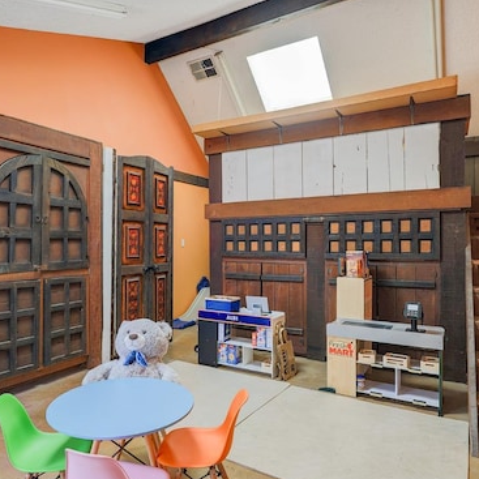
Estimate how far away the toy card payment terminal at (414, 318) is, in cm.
335.8
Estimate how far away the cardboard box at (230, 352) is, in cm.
434.8
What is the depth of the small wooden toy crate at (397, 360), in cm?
339.5
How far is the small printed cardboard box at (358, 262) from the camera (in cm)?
397.9
